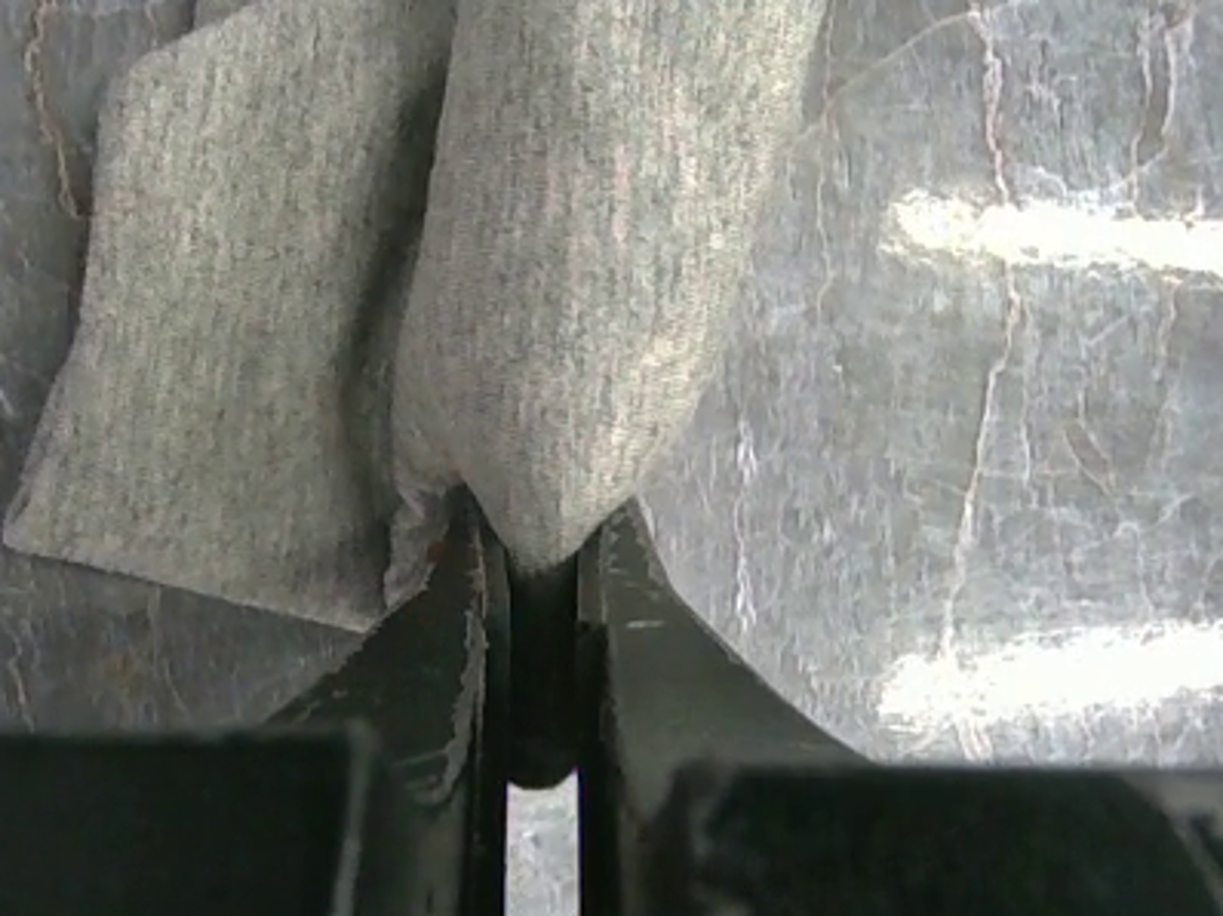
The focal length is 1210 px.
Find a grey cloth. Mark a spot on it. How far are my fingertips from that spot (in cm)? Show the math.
Where the fingertips would meet: pixel (551, 516), depth ~ 14.9 cm
Grey cloth: pixel (284, 373), depth ~ 14.6 cm
Forward = object depth - fingertip depth = 14.6 - 14.9 = -0.3 cm
Right of the fingertips ~ -3.2 cm
Down from the fingertips ~ -1.8 cm
Distance = sqrt(forward**2 + right**2 + down**2) = sqrt((-0.3)**2 + (-3.2)**2 + (-1.8)**2) = 3.7 cm
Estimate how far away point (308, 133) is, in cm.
14.5
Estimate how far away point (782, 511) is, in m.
0.18
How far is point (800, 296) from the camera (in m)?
0.18
